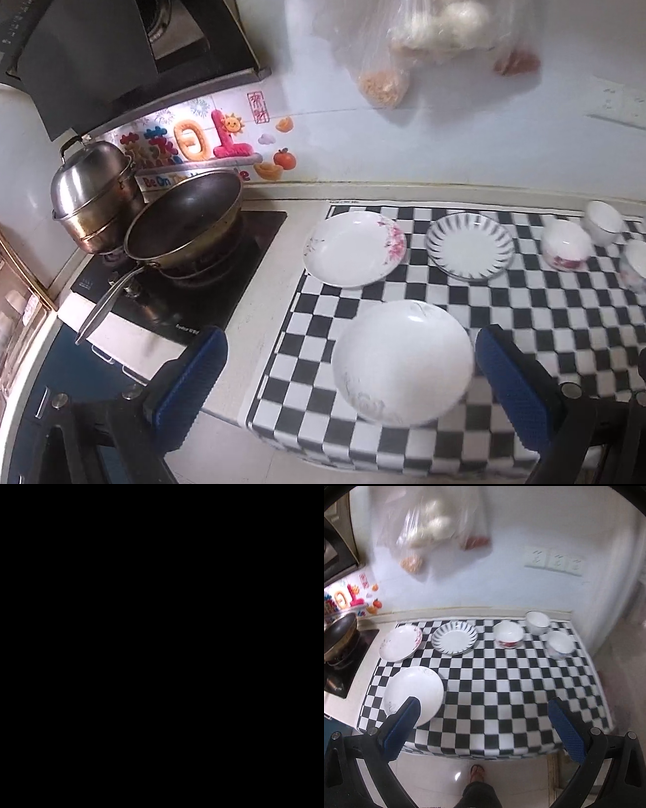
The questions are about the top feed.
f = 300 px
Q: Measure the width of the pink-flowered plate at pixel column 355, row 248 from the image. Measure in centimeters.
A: Around 22.2 centimeters.
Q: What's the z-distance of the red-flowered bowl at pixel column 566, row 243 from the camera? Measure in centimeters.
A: Around 55.4 centimeters.
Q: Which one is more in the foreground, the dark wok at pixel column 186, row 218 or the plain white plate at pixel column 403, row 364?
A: The plain white plate.
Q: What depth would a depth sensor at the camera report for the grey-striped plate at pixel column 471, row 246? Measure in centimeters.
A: Around 61.4 centimeters.
